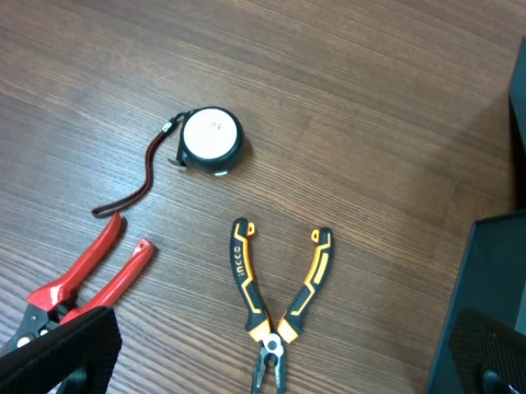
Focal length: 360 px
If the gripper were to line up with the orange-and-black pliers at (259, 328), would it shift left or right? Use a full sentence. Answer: The lateral correction needed for the orange-and-black pliers at (259, 328) is to the left.
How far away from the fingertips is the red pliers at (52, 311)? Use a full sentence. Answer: Measured at the fingertips, my distance to the red pliers at (52, 311) is 265 millimeters.
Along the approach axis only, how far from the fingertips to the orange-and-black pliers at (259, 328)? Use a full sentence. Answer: The along-axis distance from the fingertips to the orange-and-black pliers at (259, 328) works out to 143 millimeters.
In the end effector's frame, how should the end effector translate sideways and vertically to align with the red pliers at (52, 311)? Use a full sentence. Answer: The sideways and vertical offset from the gripper's axis to the red pliers at (52, 311) is 185 millimeters to the left and 130 millimeters down.
